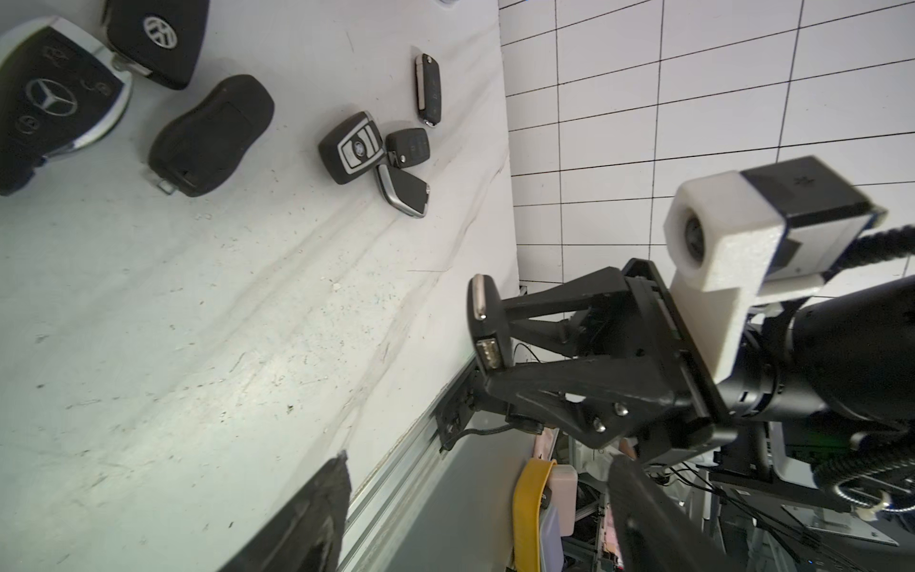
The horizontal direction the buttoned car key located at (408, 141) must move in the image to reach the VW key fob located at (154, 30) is left.
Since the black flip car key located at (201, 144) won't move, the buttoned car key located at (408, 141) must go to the left in the image to meet it.
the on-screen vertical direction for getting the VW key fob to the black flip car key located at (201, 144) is down
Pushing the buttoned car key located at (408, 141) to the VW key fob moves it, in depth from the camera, closer
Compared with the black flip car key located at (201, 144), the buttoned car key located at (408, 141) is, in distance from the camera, farther.
